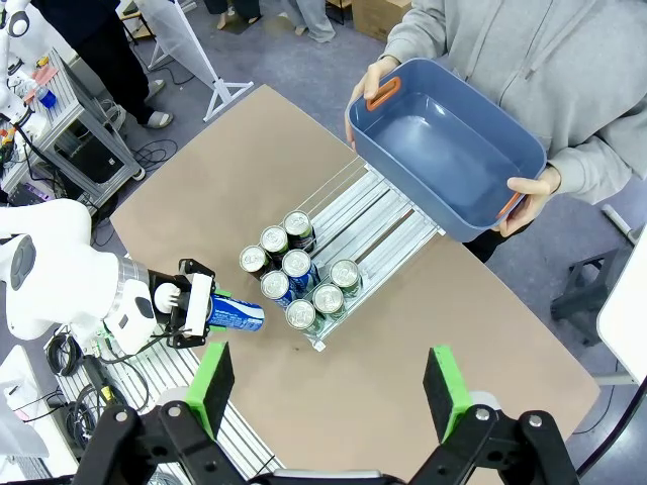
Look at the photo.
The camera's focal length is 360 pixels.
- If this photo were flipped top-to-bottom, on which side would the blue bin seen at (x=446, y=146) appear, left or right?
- right
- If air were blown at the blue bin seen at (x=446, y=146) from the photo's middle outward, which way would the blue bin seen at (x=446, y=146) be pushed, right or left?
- right
